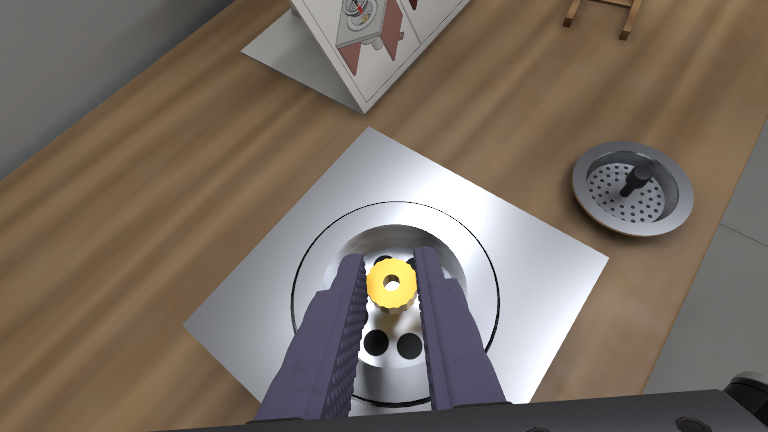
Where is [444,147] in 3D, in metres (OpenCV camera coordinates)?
(0.059, -0.067, 0.381)

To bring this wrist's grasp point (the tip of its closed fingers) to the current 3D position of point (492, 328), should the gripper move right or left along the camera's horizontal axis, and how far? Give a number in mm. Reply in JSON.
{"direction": "right", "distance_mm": 52}

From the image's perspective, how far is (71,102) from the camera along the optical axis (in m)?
0.452

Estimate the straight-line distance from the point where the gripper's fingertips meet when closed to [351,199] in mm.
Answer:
62

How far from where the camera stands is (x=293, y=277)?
0.226m

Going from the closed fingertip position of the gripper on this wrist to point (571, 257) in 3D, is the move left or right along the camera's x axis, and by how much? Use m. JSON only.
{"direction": "right", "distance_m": 0.100}

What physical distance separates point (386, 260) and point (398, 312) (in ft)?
0.091

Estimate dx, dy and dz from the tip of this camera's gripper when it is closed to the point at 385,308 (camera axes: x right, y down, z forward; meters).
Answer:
(-0.003, 0.018, -0.007)

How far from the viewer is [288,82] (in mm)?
443

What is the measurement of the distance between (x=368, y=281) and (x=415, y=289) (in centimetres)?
2.5

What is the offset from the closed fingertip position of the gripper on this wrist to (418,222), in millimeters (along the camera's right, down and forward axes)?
(17, -26, 26)

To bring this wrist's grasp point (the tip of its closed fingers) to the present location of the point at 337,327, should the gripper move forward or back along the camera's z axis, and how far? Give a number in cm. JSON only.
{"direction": "back", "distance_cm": 7.6}

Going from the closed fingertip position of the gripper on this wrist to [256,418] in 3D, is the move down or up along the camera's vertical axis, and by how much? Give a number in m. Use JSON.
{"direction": "down", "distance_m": 0.018}

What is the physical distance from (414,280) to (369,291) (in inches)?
0.94

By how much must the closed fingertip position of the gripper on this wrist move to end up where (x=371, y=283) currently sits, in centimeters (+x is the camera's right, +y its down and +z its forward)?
(-1.0, 0.6, -0.4)

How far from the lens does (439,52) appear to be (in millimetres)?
442

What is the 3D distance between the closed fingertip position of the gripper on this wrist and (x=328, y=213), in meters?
0.062

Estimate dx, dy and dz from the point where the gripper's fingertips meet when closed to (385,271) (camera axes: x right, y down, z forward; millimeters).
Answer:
(-3, 0, -2)

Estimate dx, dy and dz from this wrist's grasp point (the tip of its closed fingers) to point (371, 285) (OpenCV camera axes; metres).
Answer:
(-0.010, 0.007, -0.005)

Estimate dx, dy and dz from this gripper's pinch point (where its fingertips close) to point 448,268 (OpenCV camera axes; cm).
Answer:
(3.7, 0.3, 3.7)
